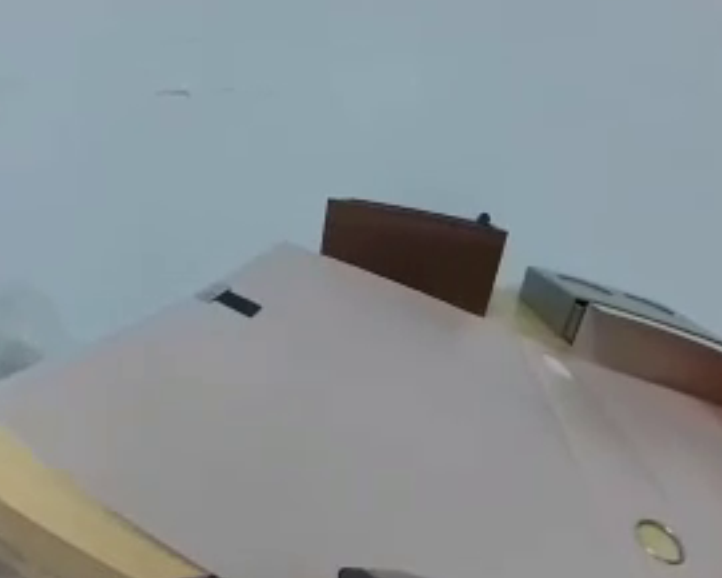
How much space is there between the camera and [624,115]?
577 millimetres

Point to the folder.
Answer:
(422,438)

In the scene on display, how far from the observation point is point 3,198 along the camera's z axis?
81.3 centimetres

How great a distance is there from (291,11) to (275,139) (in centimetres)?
21.9

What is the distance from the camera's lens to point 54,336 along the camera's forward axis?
873 millimetres

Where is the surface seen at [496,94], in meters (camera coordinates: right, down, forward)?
(0.208, -0.298, 0.607)

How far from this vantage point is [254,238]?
0.722 metres

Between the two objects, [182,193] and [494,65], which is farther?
[182,193]

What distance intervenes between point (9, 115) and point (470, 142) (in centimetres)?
102.9

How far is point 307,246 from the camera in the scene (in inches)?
27.84

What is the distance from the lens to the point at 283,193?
69.5cm

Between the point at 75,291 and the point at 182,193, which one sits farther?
the point at 75,291

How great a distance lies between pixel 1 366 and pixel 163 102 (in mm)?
984

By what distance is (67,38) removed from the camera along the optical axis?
0.697 metres

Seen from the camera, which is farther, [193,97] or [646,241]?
[193,97]

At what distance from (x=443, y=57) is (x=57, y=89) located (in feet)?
2.576

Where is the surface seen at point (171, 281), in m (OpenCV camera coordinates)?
(-0.382, -0.027, 0.772)

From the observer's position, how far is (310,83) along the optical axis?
65.1 centimetres
